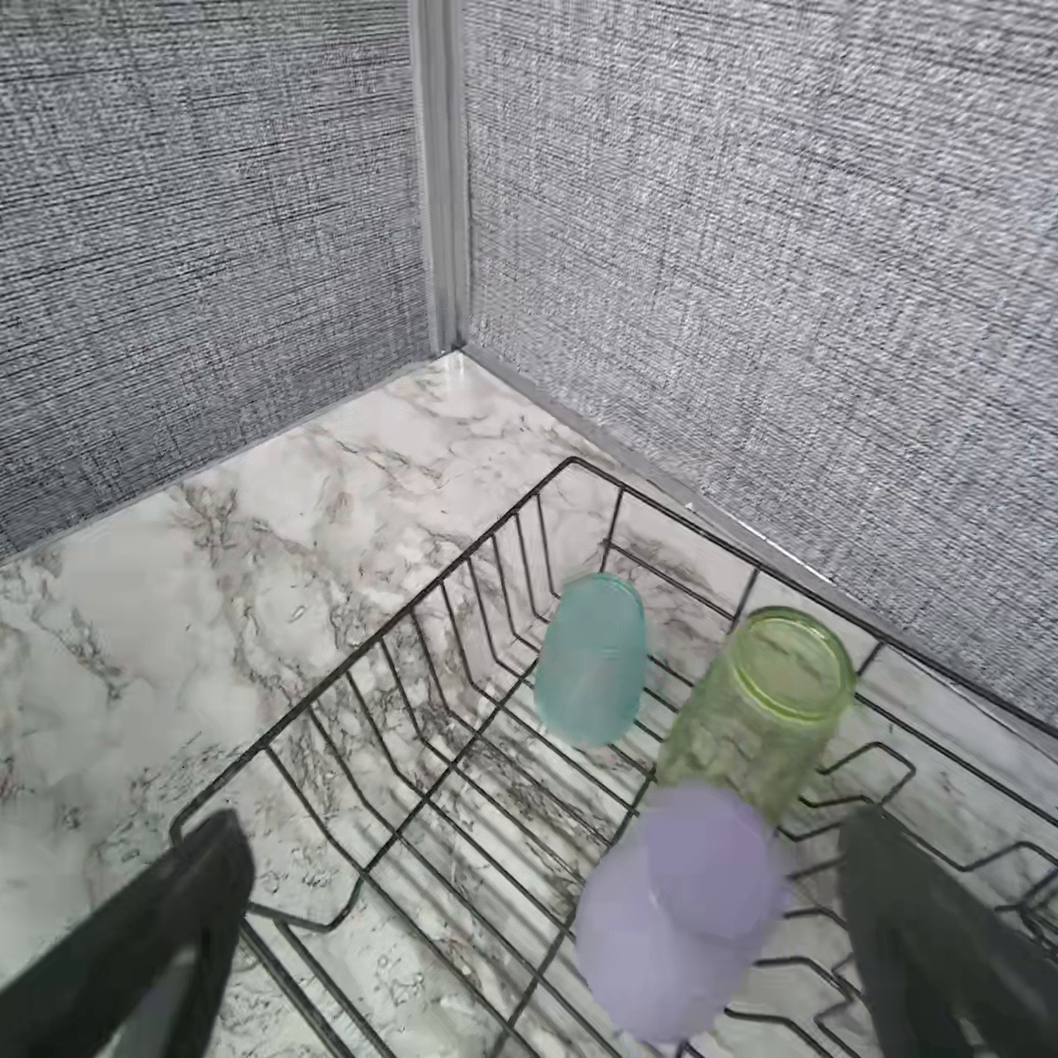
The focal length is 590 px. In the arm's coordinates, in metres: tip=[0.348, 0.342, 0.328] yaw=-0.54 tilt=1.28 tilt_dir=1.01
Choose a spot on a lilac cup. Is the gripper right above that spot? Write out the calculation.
Lilac cup: pixel (680, 906)
Where the gripper would land: below the picture
Offset right in the picture ≈ 0.068 m
Offset up in the picture ≈ 0.033 m
Picture right, in the arm's axes = (cos(yaw), sin(yaw)) = (cos(-0.54), sin(-0.54)) = (0.858, -0.514)
Picture up, in the arm's axes = (-sin(yaw), cos(yaw)) = (0.514, 0.858)
Move = offset right · picture right + offset up · picture up = 0.068 · (0.858, -0.514) + 0.033 · (0.514, 0.858) = (0.075, -0.007) m
New position = tip + move = (0.348, 0.342) + (0.075, -0.007) = (0.423, 0.335) m
Distance to move = √(0.075² + (-0.007)²) = 0.075 m
Lined up (within 0.02 m)? 0.075 ≥ 0.02, so no
